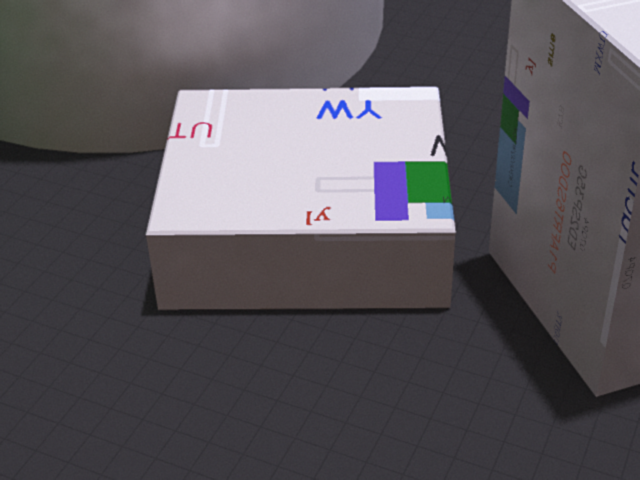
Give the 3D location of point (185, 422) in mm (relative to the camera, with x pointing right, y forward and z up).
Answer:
(-35, 284, -47)

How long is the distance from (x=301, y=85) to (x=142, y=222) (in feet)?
0.268

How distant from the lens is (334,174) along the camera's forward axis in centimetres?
31.7

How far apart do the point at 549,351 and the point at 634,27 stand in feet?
0.317

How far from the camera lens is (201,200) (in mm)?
309

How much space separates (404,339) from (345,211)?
39mm

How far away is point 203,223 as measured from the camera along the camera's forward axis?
0.301 metres

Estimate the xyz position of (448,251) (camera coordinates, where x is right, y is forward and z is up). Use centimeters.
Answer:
(3.5, 30.0, -0.3)

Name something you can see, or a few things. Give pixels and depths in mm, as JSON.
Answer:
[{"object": "box", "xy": [303, 201], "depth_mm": 307}]

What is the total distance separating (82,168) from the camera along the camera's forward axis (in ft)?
1.225

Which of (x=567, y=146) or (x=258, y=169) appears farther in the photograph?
(x=258, y=169)

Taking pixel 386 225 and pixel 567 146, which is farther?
pixel 386 225

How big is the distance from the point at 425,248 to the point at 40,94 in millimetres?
149

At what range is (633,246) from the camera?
0.255m

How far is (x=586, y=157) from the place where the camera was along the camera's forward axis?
0.858ft

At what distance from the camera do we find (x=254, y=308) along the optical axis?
315 millimetres

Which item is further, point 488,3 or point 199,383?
point 488,3

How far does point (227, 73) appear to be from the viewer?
0.369m
